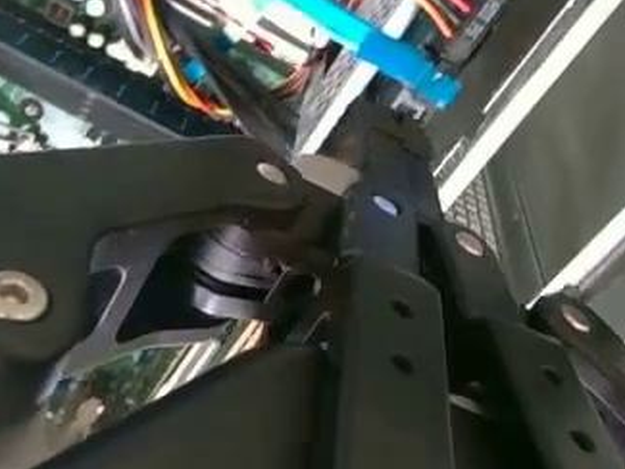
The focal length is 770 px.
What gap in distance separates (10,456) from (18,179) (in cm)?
3.1

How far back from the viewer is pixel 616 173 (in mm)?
258

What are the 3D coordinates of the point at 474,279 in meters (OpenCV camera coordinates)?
(0.025, 0.007, 0.118)

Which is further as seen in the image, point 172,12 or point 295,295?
point 172,12

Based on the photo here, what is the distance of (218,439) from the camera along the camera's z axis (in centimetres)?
7.2

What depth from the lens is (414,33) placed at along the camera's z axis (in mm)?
199

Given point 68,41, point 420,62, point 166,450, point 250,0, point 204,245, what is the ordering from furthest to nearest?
point 68,41
point 250,0
point 420,62
point 204,245
point 166,450

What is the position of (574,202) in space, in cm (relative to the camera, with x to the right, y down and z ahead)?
(9.6, -1.2, 27.7)

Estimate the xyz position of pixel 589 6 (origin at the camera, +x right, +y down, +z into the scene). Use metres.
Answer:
(0.068, -0.056, 0.183)

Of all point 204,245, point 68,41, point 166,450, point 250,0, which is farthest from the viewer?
point 68,41

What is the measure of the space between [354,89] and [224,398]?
14.5 centimetres

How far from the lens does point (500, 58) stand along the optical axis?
7.66 inches

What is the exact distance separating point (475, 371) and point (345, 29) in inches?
4.28

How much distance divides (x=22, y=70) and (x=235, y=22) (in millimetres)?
112

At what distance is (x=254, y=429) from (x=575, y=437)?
0.123 ft

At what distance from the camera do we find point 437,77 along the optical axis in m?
0.189

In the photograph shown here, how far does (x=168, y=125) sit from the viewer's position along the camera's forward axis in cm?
34.3

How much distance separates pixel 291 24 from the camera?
0.340m

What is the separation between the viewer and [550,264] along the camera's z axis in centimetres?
27.3

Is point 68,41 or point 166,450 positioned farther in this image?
point 68,41

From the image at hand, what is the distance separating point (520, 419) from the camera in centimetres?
8.7

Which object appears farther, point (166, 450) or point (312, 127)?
point (312, 127)
